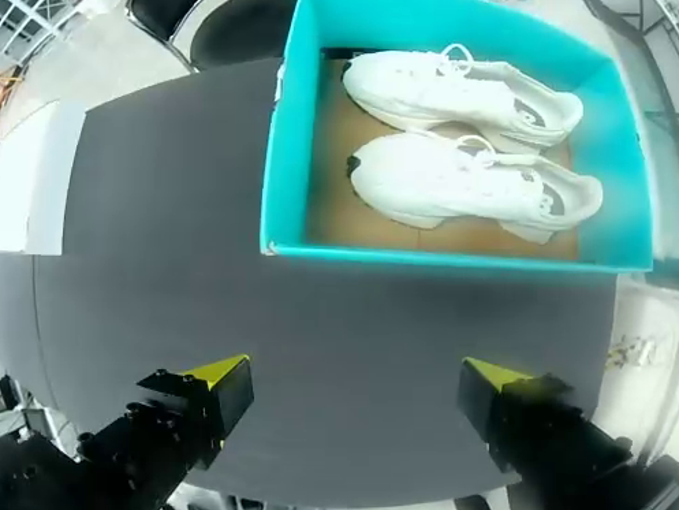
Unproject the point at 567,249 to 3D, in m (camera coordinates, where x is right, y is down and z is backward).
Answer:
(0.330, -0.009, -0.322)

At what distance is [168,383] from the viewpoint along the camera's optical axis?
7.2 centimetres

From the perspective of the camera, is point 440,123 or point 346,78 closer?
point 346,78

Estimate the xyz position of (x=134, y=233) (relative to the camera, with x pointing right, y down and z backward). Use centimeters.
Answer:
(-31.5, -3.4, -36.0)

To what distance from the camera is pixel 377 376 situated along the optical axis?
34.3 centimetres

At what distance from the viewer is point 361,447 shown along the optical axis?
0.344 meters

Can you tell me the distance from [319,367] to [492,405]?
29.7cm

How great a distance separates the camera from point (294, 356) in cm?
34.8

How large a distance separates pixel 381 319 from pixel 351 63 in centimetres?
31.1

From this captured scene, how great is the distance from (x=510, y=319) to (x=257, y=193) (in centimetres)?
37.4

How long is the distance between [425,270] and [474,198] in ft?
0.368

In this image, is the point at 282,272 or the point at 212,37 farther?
the point at 212,37

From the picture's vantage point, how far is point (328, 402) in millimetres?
346

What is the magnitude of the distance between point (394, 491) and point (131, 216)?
0.598 meters

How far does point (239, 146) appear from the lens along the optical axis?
1.159 feet

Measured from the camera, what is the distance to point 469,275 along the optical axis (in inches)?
13.30

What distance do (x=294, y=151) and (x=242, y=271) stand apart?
172 millimetres

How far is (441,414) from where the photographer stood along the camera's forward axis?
0.340 m

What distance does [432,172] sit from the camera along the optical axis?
27.2 cm

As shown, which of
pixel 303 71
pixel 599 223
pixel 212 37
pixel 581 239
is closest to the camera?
pixel 303 71

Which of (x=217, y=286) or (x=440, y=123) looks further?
(x=217, y=286)

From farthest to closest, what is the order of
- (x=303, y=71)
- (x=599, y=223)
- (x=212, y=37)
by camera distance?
(x=212, y=37) → (x=599, y=223) → (x=303, y=71)

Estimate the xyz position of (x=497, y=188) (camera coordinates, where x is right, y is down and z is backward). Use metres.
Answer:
(0.159, -0.069, -0.254)
